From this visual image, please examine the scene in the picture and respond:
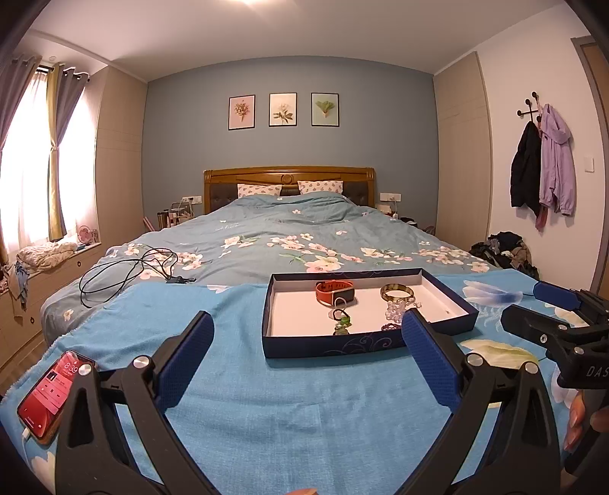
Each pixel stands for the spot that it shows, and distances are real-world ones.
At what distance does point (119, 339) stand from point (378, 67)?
3.081 meters

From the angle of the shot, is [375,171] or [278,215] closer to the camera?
[278,215]

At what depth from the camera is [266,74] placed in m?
2.070

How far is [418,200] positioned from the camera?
249.6cm

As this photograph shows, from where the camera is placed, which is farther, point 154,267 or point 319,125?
point 319,125

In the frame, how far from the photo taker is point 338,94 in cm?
216.3

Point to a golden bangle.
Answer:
(397, 293)

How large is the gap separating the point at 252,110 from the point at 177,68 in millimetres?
1209

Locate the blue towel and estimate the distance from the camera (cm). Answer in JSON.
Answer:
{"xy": [297, 396], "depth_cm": 19.2}

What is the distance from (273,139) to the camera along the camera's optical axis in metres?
2.280

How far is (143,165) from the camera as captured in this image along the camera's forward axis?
225.8 centimetres

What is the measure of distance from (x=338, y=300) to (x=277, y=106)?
2439 millimetres

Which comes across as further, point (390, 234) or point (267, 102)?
point (267, 102)

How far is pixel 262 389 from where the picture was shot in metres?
0.199

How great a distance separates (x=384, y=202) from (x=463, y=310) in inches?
92.51

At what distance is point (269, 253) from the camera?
28.60 inches

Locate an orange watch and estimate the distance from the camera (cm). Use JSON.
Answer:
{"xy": [334, 293], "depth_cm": 35.8}

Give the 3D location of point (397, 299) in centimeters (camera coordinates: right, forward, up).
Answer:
(15.0, 36.1, -8.8)

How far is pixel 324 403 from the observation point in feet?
0.601

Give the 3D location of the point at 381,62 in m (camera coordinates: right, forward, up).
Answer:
(0.873, 2.040, 2.165)
